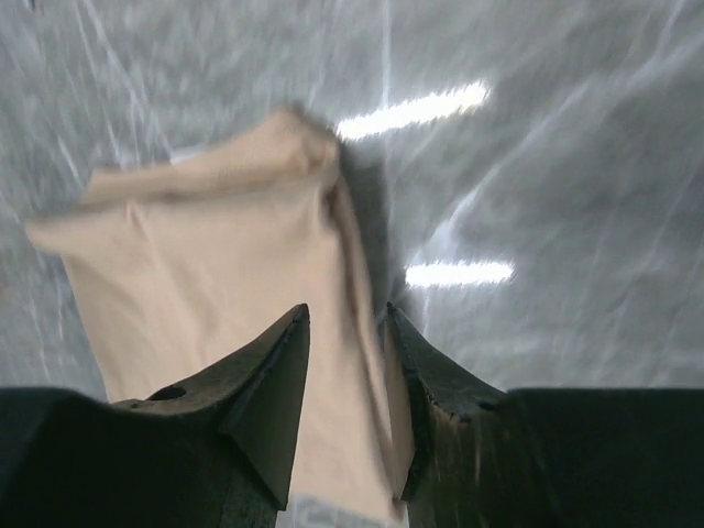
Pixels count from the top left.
Give me the depth of the spot at (641, 485).
Options: 2.9 cm | 5.4 cm
2.9 cm
Give me the depth of the spot at (526, 135).
Options: 7.8 cm | 70.8 cm | 16.3 cm | 34.0 cm
16.3 cm
Give me the depth of the spot at (4, 224).
Options: 40.1 cm | 75.1 cm
40.1 cm
Give me the depth of the spot at (300, 506).
Options: 33.7 cm | 16.8 cm | 8.4 cm
33.7 cm
Give me the depth of the spot at (606, 268).
Options: 5.4 cm | 11.4 cm | 7.9 cm | 16.7 cm
16.7 cm
Give me the depth of the spot at (195, 157).
Options: 6.9 cm | 13.1 cm | 24.8 cm
24.8 cm
Range to the spot at (229, 366)?
Options: 9.2 cm | 17.0 cm
9.2 cm
What is the direct line distance between the spot at (229, 366) and the spot at (526, 135)?
Options: 7.1 cm | 13.5 cm
13.5 cm
